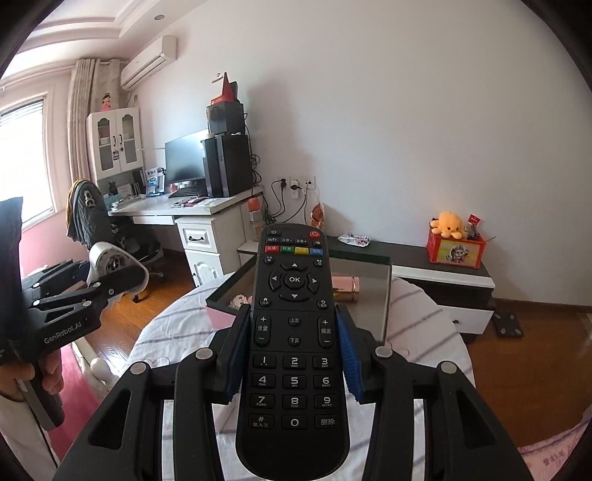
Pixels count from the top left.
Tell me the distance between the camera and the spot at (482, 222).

1026 mm.

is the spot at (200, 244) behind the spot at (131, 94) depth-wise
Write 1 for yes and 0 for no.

0

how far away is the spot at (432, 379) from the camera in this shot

63 mm.

